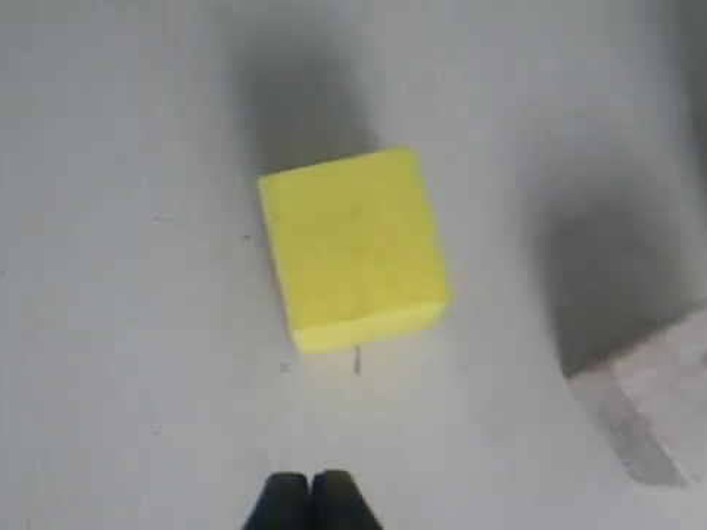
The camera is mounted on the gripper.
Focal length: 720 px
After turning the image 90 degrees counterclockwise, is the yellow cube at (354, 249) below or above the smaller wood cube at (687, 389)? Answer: Below
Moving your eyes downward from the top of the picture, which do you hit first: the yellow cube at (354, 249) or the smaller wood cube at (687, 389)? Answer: The yellow cube
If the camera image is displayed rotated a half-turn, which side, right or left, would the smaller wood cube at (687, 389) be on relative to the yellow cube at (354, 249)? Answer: Left
